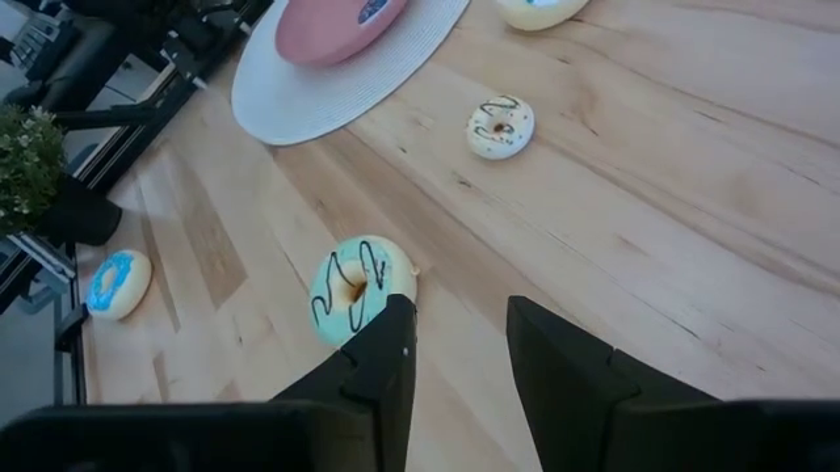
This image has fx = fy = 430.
In the camera view, which way is the tiny white donut at pixel (500, 125) from the pink-centred plate at pixel (328, 28): left or right?
right
Can you confirm whether the tiny white donut at pixel (500, 125) is wider than 10 cm?
No
To get the pink-centred plate at pixel (328, 28) over to the tiny pale donut at pixel (365, 273), would it have to move closer to the camera or farther from the camera?
closer
If the robot picked up the tiny pale donut at pixel (365, 273), which horizontal direction would it need to carry it to reach the tiny white donut at pixel (500, 125)?
right
Does the pink-centred plate at pixel (328, 28) have to move farther from or closer to the camera to get to the tiny white donut at pixel (500, 125)?
closer
On screen, must the tiny white donut at pixel (500, 125) move down or up to reach the tiny pale donut at pixel (365, 273)?
down
In the camera image, is the tiny pale donut at pixel (365, 273) up or down from the pink-centred plate at pixel (328, 28)?
down
